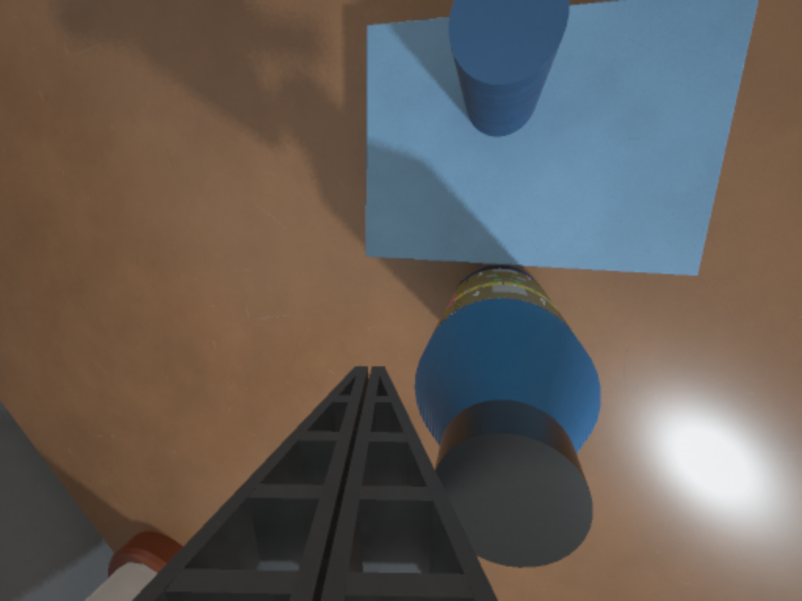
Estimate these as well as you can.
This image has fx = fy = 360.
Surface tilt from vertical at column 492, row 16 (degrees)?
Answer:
90
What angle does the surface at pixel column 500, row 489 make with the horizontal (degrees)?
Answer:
0
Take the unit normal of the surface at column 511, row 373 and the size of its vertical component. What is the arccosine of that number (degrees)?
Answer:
63
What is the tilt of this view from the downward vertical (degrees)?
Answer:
19
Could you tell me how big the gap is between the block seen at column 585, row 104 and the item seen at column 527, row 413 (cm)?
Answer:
0.4
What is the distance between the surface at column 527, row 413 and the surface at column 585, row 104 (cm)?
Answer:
13.9
